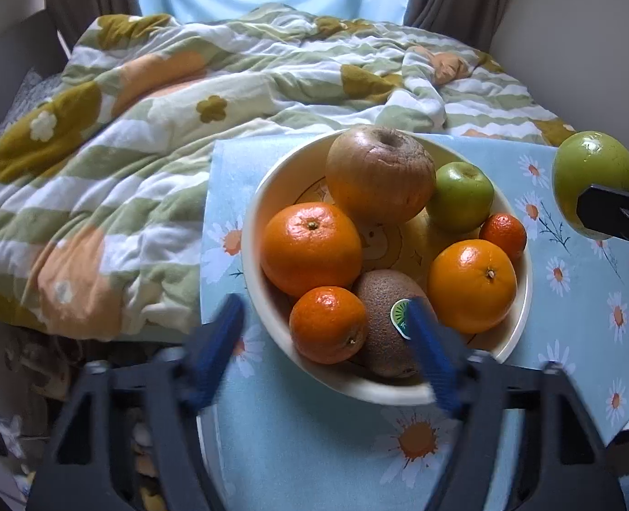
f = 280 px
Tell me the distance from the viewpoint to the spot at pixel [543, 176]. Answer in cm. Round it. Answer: Maybe 25 cm.
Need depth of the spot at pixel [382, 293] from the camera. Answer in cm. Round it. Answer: Roughly 14 cm from the viewpoint.
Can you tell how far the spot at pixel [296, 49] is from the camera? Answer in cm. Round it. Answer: About 60 cm from the camera.
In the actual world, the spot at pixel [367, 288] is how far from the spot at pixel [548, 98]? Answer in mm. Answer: About 1233 mm, straight-line.
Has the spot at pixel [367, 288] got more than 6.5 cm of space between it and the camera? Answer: yes
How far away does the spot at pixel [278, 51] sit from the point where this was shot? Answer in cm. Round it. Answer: Its depth is about 60 cm.
